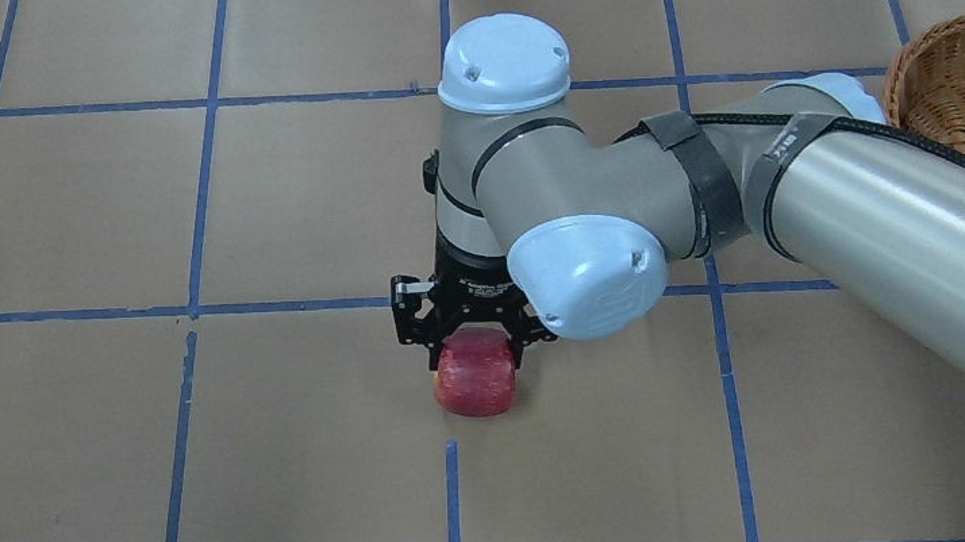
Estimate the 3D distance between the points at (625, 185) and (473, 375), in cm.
30.6
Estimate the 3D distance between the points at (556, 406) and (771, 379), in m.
0.192
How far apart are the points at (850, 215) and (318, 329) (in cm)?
53.5
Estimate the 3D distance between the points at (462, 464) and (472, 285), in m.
0.205
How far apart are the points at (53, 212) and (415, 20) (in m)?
0.430
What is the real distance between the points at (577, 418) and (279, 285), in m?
0.306
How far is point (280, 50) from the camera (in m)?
1.012
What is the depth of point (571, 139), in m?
0.530
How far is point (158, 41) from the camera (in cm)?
103.3
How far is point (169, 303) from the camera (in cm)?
89.9
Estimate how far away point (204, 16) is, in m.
1.042
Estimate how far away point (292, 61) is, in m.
1.003
